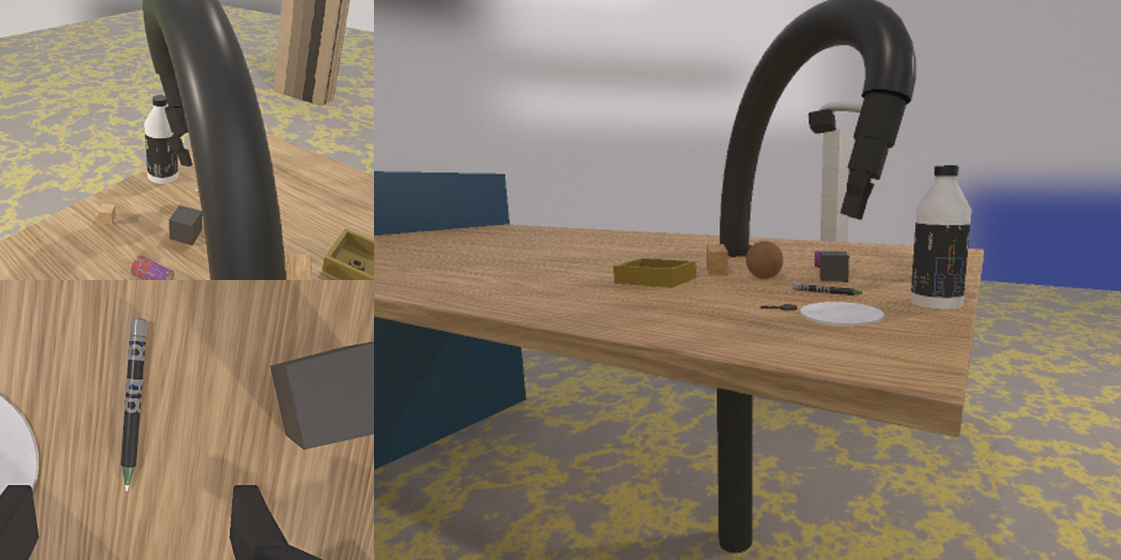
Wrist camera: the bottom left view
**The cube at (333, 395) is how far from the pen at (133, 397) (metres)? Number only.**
0.11

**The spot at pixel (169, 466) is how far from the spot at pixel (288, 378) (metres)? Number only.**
0.10

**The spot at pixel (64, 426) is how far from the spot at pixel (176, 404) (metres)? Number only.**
0.08

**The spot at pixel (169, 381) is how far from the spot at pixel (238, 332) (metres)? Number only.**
0.05

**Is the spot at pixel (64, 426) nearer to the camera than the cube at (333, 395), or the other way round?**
cube at (333, 395)

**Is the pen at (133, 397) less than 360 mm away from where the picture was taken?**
yes

